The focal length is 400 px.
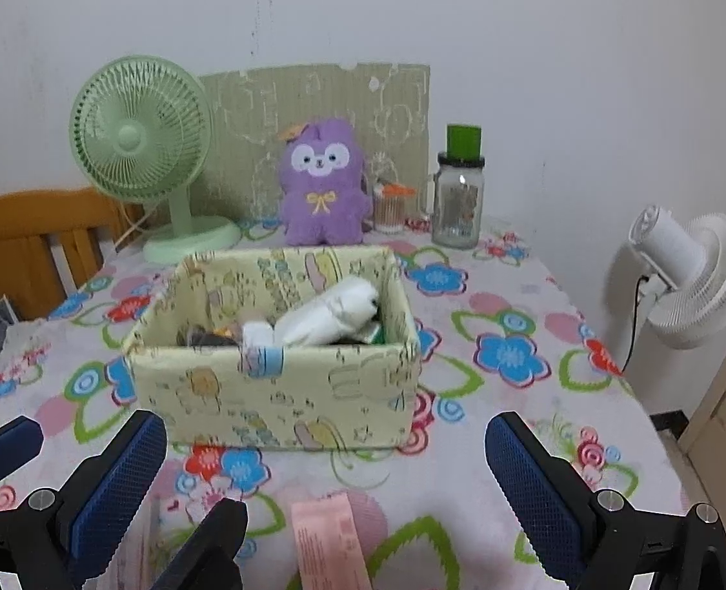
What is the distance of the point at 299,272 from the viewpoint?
14.19 inches

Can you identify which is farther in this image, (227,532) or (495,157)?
(495,157)

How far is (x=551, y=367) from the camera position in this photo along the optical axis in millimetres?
360

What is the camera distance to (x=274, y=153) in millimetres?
666

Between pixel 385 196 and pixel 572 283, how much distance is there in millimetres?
477

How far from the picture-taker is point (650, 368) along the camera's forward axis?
947 millimetres

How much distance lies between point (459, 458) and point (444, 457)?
11mm

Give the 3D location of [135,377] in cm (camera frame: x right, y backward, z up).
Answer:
(-14.8, -22.5, -5.4)

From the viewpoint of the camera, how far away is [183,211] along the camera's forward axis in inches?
23.23

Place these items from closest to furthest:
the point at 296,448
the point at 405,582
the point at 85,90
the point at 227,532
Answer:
1. the point at 227,532
2. the point at 405,582
3. the point at 296,448
4. the point at 85,90

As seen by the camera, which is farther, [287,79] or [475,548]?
[287,79]

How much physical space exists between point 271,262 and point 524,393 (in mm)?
260

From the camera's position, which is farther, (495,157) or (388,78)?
(495,157)

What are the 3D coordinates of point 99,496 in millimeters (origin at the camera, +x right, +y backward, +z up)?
(-55, -63, -44)

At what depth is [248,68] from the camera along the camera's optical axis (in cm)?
58.6

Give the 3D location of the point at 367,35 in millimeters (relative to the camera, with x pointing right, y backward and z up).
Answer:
(18, -565, 434)

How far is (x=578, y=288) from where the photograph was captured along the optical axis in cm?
79.5

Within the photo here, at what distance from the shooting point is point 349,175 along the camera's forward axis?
1.941ft

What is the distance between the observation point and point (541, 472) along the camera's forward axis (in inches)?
3.19

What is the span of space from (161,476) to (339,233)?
1.400 feet

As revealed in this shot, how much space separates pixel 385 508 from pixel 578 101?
736 mm

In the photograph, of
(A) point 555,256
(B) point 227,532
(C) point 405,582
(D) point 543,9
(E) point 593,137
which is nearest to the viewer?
(B) point 227,532

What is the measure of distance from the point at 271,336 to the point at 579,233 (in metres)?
0.690
